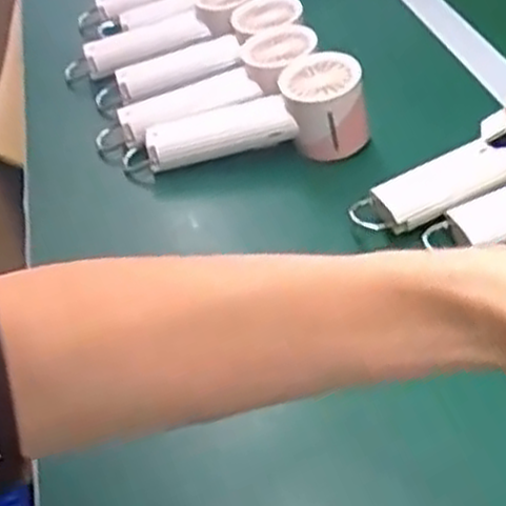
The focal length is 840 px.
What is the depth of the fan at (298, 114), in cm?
65.9
